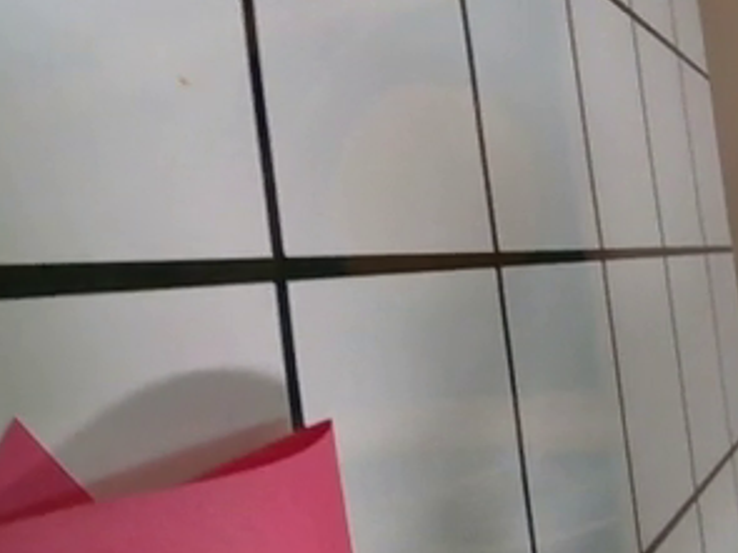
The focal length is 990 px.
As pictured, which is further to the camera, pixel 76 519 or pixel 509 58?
pixel 509 58

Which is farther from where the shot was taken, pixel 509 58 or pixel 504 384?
pixel 509 58

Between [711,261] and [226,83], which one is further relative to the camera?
[711,261]

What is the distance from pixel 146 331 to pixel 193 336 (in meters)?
0.010

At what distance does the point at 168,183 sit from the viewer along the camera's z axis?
134mm

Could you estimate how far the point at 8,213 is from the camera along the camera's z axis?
0.353 feet

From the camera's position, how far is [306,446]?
14.8 centimetres

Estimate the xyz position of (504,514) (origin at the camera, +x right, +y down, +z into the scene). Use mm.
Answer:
(30, 54, 230)

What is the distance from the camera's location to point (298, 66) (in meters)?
0.171

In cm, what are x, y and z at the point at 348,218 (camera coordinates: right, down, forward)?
(-0.4, -1.0, 18.0)

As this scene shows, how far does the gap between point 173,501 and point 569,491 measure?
0.173 meters

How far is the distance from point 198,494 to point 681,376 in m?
0.336

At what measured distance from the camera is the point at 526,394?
10.02 inches

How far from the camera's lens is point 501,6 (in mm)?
275

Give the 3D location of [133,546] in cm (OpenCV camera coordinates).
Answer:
(-2.8, 3.3, 11.6)

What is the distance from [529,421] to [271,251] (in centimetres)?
11.9

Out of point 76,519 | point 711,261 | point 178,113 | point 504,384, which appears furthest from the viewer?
point 711,261

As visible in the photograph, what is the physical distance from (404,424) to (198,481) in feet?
0.215

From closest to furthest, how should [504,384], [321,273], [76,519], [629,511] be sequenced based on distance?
[76,519], [321,273], [504,384], [629,511]

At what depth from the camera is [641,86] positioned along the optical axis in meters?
0.430

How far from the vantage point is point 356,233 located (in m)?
0.183

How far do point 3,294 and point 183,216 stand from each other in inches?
1.41

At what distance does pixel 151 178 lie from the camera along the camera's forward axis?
13.1 centimetres
